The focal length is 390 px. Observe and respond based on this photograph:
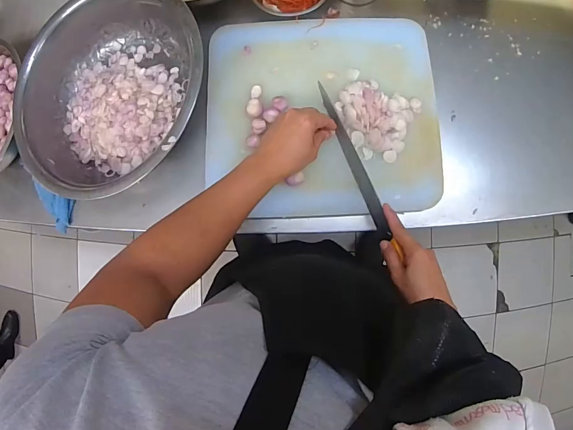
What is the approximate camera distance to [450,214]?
0.615 meters

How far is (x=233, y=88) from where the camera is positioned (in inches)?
24.18

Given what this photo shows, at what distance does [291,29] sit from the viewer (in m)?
0.609

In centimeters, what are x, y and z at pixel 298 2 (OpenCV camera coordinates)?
(2.1, -37.5, 61.0)

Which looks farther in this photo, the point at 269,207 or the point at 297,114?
the point at 269,207

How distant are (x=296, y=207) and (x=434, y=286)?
0.253m

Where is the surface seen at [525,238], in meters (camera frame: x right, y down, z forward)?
(1.008, 0.141, 1.421)

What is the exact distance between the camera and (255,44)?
24.10 inches

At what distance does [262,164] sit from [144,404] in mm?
370

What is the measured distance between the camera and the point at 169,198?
634 millimetres

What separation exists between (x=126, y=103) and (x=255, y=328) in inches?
19.99

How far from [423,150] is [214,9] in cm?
51.8

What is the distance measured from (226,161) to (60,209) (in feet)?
1.119

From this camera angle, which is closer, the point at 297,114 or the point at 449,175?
the point at 297,114

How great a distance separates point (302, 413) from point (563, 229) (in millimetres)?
1714

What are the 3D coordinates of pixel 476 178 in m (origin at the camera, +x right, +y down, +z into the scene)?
(0.334, -0.054, 0.622)

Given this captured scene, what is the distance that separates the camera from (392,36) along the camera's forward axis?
0.599 metres

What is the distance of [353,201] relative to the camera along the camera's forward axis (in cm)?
63.2

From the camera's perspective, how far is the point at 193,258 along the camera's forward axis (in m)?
0.435

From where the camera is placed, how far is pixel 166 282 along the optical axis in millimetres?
411
